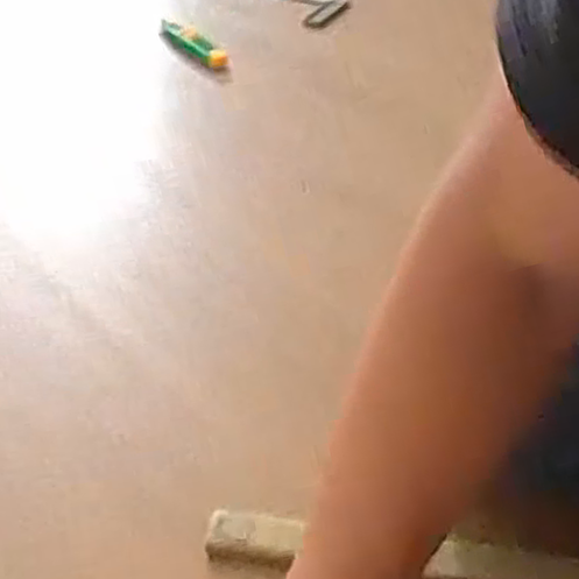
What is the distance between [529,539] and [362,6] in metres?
0.991

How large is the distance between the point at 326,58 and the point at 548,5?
910mm

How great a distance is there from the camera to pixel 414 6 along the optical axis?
1.244 m

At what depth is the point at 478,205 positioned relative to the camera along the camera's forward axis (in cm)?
33.5

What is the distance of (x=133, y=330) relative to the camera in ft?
2.380

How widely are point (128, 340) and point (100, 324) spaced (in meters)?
0.028

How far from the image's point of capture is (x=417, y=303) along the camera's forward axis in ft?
1.193

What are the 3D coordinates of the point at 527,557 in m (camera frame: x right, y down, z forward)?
(0.148, 0.167, 0.500)

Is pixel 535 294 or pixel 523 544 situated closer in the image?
pixel 535 294

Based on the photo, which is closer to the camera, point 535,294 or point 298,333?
point 535,294

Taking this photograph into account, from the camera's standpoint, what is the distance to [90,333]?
2.348ft

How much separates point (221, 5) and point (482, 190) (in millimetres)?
1110

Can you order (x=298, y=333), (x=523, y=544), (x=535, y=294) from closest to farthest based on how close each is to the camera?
(x=535, y=294), (x=523, y=544), (x=298, y=333)

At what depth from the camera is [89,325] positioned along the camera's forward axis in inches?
28.25

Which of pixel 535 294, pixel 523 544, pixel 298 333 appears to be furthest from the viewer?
pixel 298 333

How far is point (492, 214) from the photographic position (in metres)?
0.336

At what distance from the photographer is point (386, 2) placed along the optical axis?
1.321 meters

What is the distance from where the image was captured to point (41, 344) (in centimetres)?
70.3

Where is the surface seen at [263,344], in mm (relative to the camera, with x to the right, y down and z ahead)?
(-23, 50, 743)

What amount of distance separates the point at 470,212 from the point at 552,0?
0.101 meters

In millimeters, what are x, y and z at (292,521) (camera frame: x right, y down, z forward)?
(2, 151, 527)
